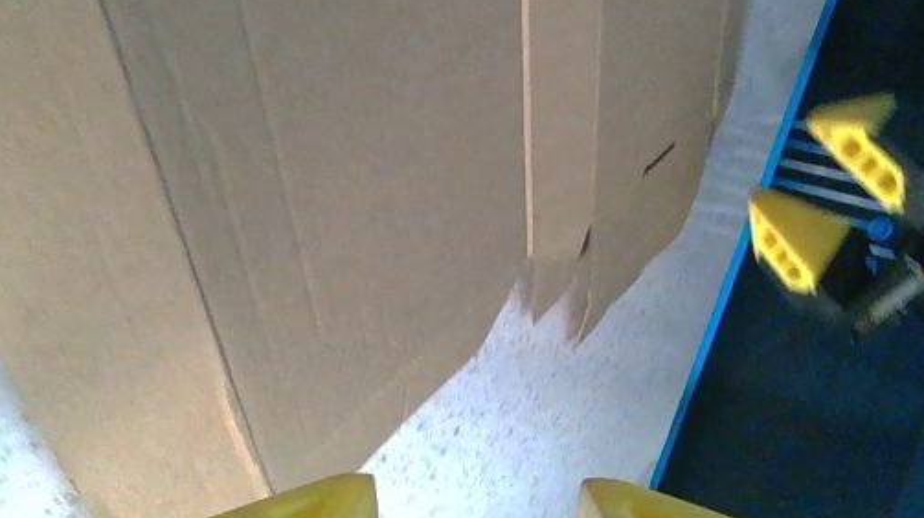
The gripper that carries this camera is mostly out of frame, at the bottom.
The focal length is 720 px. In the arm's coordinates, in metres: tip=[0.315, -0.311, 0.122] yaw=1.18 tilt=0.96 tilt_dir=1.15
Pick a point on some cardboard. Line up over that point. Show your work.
Cardboard: at (13, 142)
Where the gripper would land: (56, 271)
Gap right in the picture: about 0.000 m
Gap up in the picture: about 0.029 m
Picture right, in the arm's axes = (cos(yaw), sin(yaw)) = (cos(1.18), sin(1.18)) = (0.381, 0.925)
Picture up, in the arm's axes = (-sin(yaw), cos(yaw)) = (-0.925, 0.381)
Move = gap right * picture right + gap up * picture up = 0.000 * (0.381, 0.925) + 0.029 * (-0.925, 0.381) = (-0.027, 0.011) m
Target = tip + move = (0.315, -0.311) + (-0.027, 0.011) = (0.288, -0.300) m
Distance to move = sqrt((-0.027)^2 + 0.011^2) = 0.029 m
Already lined up (within 0.02 m)? 0.029 >= 0.02, so no
